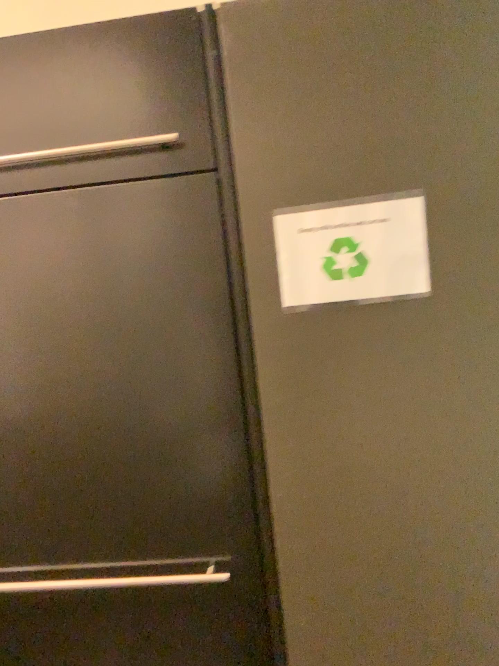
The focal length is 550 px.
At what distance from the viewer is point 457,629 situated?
0.86 m

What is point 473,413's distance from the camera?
2.68ft

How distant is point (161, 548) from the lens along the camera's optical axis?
2.90ft

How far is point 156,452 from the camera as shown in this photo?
862mm

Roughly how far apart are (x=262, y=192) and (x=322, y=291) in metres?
0.17

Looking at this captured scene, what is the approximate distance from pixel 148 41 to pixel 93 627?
3.05ft

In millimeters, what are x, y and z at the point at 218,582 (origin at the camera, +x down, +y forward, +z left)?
(413, 887, 48)

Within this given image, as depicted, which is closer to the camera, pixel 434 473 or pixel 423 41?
pixel 423 41

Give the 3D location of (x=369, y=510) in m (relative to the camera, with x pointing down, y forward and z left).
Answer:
(0.28, 0.85, -0.19)

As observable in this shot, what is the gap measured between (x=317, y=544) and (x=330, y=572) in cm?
5

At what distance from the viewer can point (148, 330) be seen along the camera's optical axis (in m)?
0.84

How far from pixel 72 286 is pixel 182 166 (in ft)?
0.80

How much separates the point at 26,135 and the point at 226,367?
1.50 feet

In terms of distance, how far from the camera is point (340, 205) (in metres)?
0.79

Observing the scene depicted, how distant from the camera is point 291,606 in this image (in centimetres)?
88

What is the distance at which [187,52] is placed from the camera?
793mm

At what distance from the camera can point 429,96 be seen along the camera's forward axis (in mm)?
766

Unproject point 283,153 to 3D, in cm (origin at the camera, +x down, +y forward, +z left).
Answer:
(-25, 79, -5)

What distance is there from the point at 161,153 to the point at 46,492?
565 millimetres

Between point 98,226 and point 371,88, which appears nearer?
point 371,88

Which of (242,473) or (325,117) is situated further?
(242,473)
